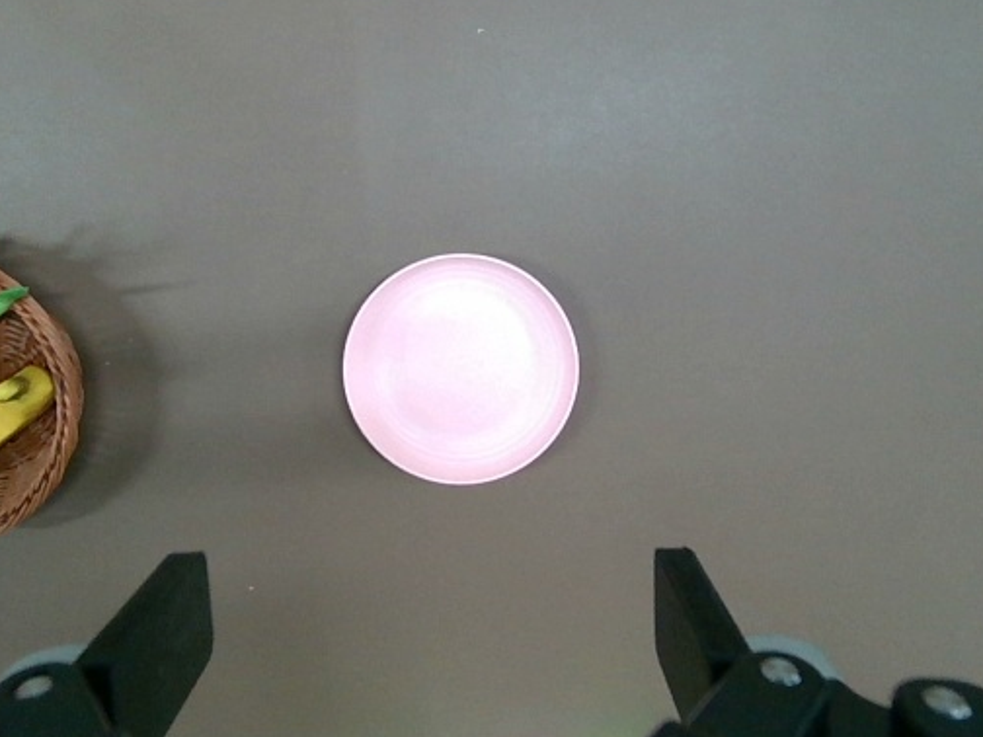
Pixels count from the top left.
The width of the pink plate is 19.7 cm.
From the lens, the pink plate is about 64.7 cm away.
